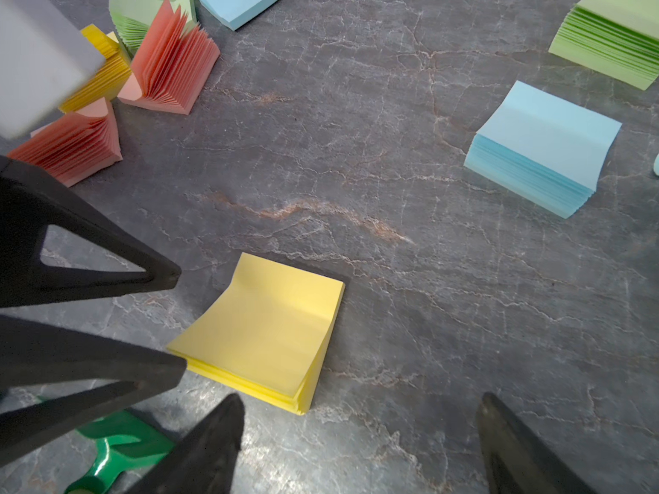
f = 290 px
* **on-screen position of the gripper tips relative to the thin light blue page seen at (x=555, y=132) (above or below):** below
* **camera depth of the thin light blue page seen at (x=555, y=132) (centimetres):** 20.1
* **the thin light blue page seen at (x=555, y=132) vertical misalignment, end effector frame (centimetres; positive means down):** -6.6
